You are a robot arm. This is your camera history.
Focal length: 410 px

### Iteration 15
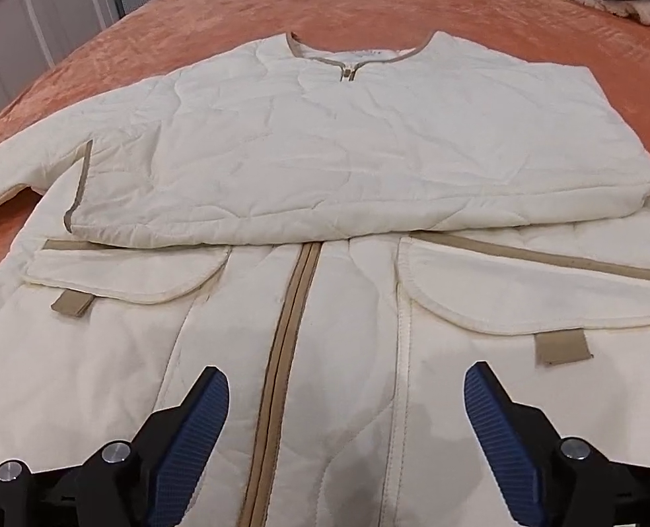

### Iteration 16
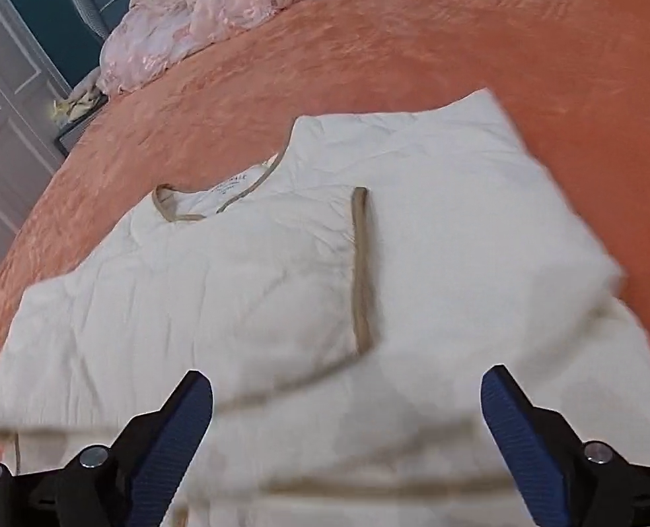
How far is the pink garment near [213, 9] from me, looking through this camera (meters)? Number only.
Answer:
1.033
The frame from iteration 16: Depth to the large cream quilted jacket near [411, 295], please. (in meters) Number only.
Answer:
0.224
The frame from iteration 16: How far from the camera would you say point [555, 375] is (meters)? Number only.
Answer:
0.161
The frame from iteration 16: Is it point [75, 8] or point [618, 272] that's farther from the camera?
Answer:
point [75, 8]
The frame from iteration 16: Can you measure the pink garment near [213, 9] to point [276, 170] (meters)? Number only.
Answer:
0.996
